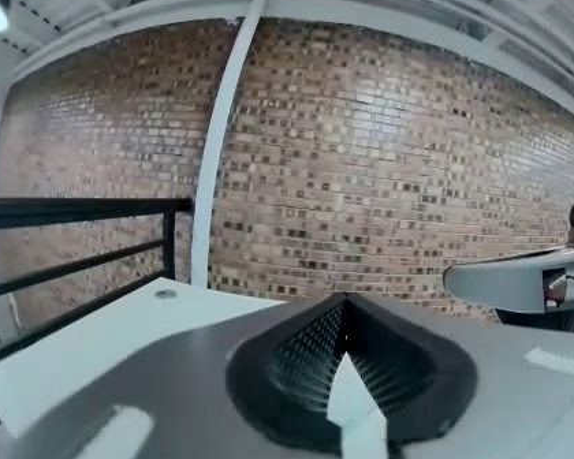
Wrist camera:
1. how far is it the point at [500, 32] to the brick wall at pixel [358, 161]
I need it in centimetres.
Approximately 167.4 centimetres.
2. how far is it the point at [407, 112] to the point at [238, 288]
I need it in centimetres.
Approximately 162.9 centimetres.
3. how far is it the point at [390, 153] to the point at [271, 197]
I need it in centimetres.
Approximately 80.1 centimetres.
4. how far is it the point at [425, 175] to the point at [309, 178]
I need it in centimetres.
Approximately 76.6 centimetres.
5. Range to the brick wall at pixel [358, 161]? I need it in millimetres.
It's about 1160 millimetres away.
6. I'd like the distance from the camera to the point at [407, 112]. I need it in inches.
Somewhere near 41.2 inches.
